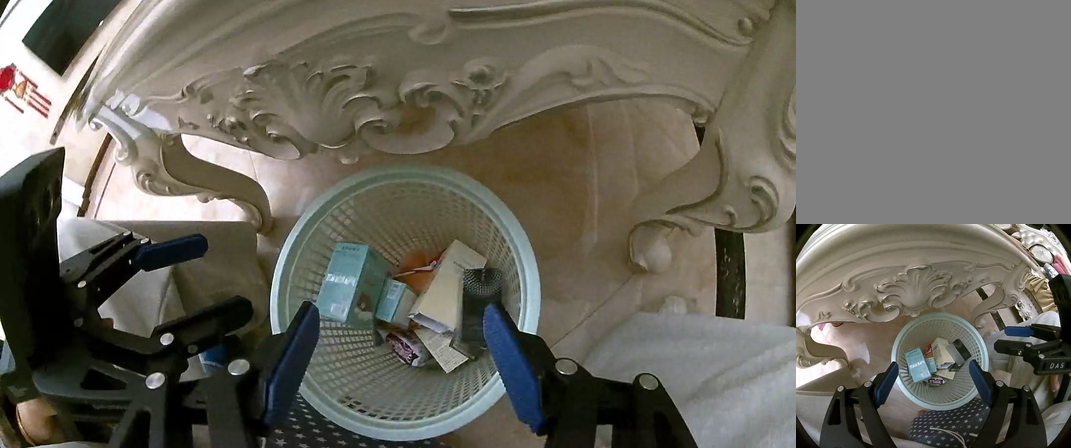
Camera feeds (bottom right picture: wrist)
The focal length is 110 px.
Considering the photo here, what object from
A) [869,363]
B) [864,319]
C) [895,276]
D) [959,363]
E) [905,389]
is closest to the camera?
[895,276]

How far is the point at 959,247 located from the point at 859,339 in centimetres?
53.6

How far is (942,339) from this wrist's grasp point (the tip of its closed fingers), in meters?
0.239

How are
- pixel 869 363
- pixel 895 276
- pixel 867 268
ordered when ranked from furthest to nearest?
1. pixel 869 363
2. pixel 895 276
3. pixel 867 268

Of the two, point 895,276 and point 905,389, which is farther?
point 905,389

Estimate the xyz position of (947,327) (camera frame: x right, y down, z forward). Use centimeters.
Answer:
(4.3, -2.7, 32.4)

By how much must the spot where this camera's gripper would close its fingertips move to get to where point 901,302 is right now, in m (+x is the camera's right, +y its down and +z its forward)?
(-0.055, -0.093, 0.039)

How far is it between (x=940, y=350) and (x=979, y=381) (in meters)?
0.259

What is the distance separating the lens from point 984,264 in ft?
0.498

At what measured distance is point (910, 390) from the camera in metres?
0.208

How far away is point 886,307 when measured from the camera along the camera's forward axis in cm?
16.4

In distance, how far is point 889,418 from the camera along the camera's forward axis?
34.9 cm

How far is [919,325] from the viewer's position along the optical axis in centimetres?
27.4

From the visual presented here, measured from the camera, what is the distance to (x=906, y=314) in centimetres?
21.2

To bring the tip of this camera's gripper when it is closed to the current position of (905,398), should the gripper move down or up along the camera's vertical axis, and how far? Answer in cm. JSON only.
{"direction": "down", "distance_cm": 24.2}

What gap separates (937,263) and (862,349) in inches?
19.09

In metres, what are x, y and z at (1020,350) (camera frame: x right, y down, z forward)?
(0.096, 0.016, 0.086)

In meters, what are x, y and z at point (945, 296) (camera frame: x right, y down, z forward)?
(0.025, -0.082, 0.205)

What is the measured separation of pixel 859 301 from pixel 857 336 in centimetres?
40.5

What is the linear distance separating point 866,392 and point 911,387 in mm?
185

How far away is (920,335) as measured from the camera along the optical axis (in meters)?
0.322

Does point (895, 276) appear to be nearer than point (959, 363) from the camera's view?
Yes

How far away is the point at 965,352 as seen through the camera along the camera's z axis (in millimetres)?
320

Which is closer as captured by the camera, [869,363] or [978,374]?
[978,374]

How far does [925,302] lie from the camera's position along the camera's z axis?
0.643 ft

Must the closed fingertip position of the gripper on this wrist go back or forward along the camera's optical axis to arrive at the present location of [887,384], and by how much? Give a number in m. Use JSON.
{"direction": "back", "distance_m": 0.051}

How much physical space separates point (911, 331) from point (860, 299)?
0.156m
